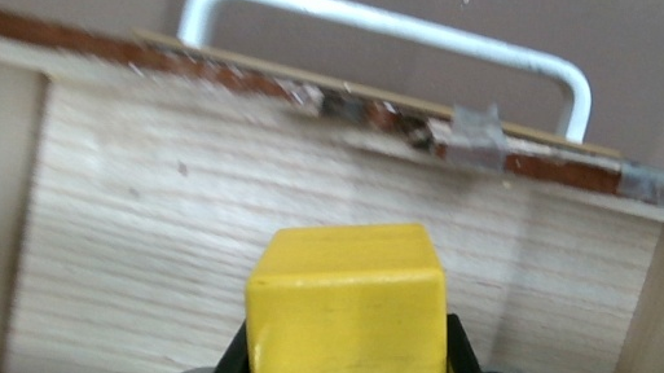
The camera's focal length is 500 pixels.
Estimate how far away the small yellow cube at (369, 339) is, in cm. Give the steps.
Real span: about 5.0 cm
Edges: (247, 346), (447, 335)
Span in the image = sqrt((447 - 247)^2 + (346 - 335)^2) = 200 px
Depth = focal length * real span / span in the image = 500 * 5.0 / 200 = 12.5 cm
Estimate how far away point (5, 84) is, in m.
0.203
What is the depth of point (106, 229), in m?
0.235
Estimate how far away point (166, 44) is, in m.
0.172
